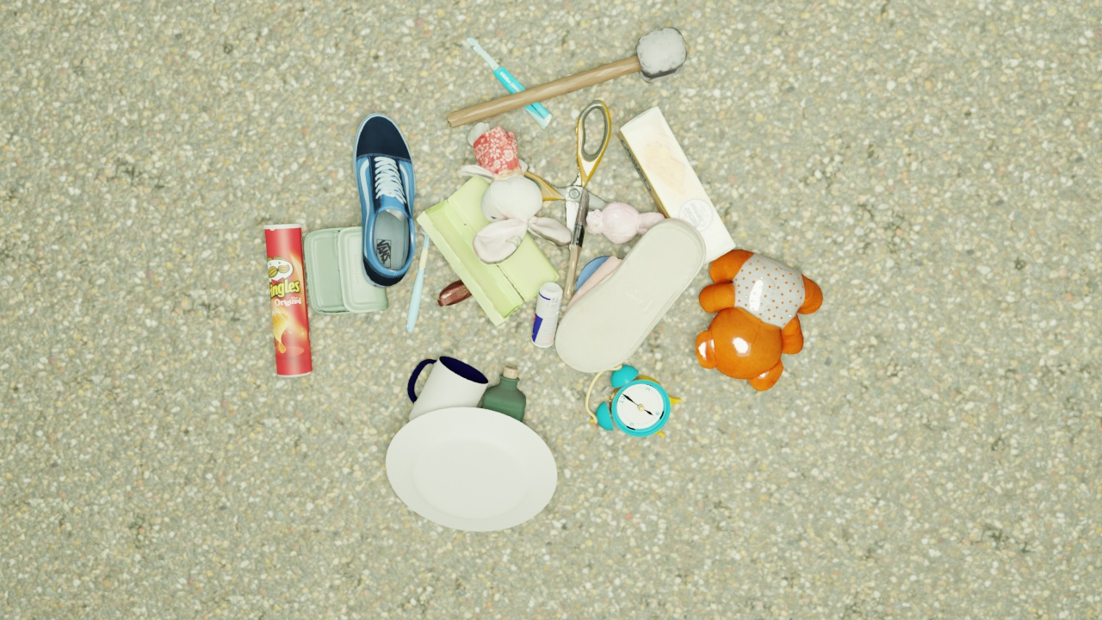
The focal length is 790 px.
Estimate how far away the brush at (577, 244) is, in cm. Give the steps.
Edge pixels: (585, 189), (567, 299)
Physical span parallel to the image plane ~ 15.2 cm
Span in the image = sqrt((585 - 567)**2 + (299 - 189)**2) = 111 px
Distance from the camera = focal length * physical span / span in the image = 790 * 15.2 / 111 = 108.2 cm
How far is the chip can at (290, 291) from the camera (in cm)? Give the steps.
Edge pixels: (282, 224), (294, 376)
Physical span parallel to the image plane ~ 21.7 cm
Span in the image = sqrt((294 - 282)**2 + (376 - 224)**2) = 152 px
Distance from the camera = focal length * physical span / span in the image = 790 * 21.7 / 152 = 112.8 cm
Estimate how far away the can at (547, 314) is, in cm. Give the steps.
Edge pixels: (552, 282), (541, 347)
Physical span parallel to the image plane ~ 9.2 cm
Span in the image = sqrt((552 - 541)**2 + (347 - 282)**2) = 66 px
Distance from the camera = focal length * physical span / span in the image = 790 * 9.2 / 66 = 110.1 cm
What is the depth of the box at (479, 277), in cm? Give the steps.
Edge pixels: (449, 196), (527, 301)
Physical span parallel to the image plane ~ 18.3 cm
Span in the image = sqrt((527 - 449)**2 + (301 - 196)**2) = 131 px
Distance from the camera = focal length * physical span / span in the image = 790 * 18.3 / 131 = 110.4 cm
